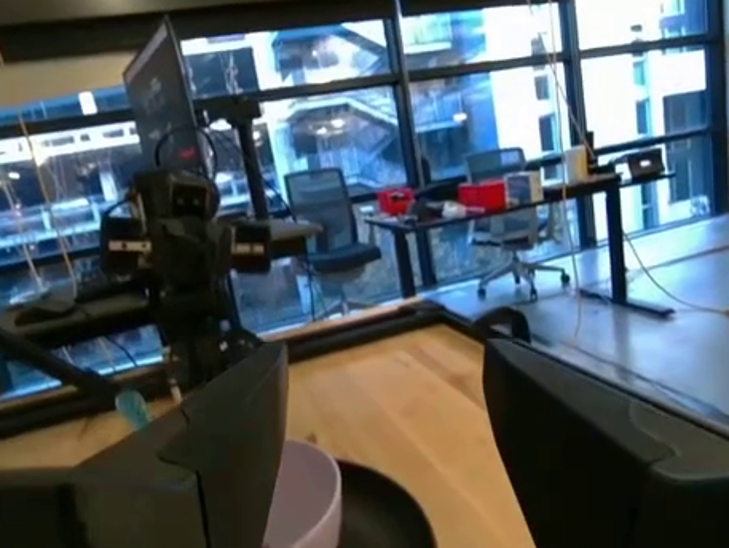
Query: How much distance lies between point <723, 334> and point <557, 274>, point to point? I need it in feet.
Result: roughly 4.9 ft
Query: Report the depth value at point <557, 274>. I need it in feet.
Result: roughly 13.8 ft
Query: How far into the scene is point <420, 198>, counting from the camera? I need it in feet.
Result: roughly 10.2 ft
Query: Point <428, 179> and point <420, 198>: distance? I need it in feet.
Result: roughly 3.8 ft
Query: Give me the depth of point <450, 95>. I need it in feet.
Result: roughly 13.7 ft
Query: If you measured from the camera, would point <723, 334> or point <434, 24> be closer?
Result: point <723, 334>
Query: At what distance from the camera does point <428, 179> appear? I need it in feet.
Result: roughly 13.8 ft
